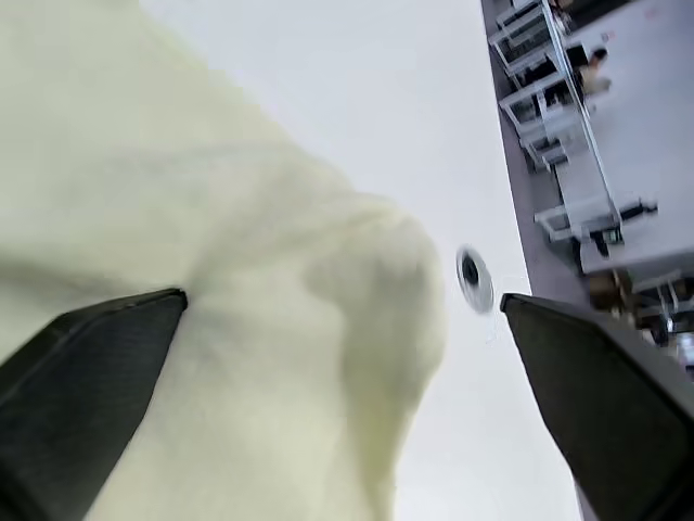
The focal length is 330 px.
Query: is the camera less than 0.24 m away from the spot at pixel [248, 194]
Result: yes
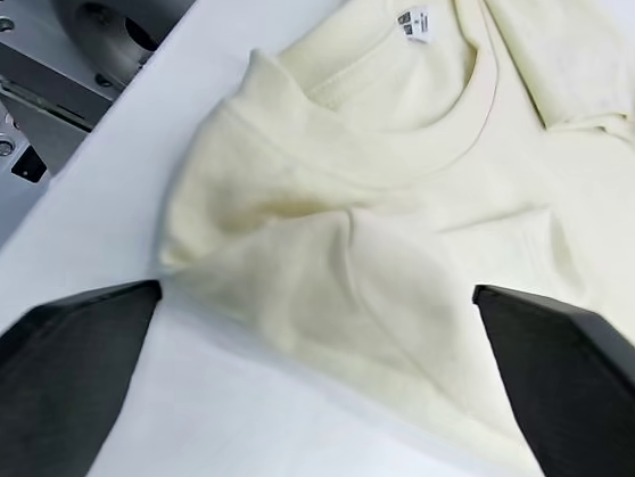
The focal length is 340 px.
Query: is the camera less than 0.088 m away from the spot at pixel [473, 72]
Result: no
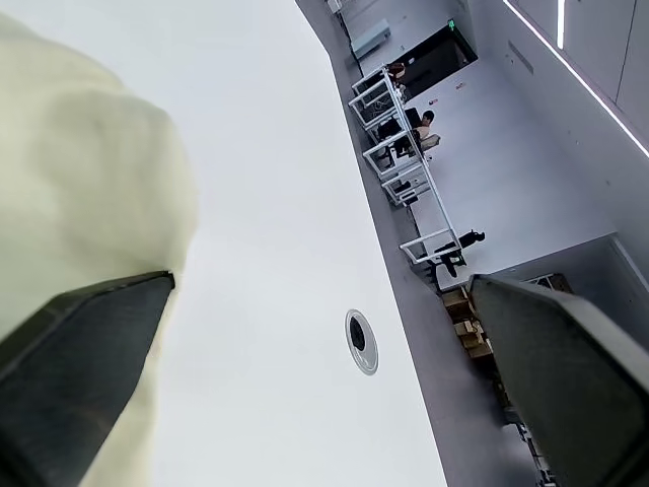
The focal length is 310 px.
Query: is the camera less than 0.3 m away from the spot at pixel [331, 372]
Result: yes
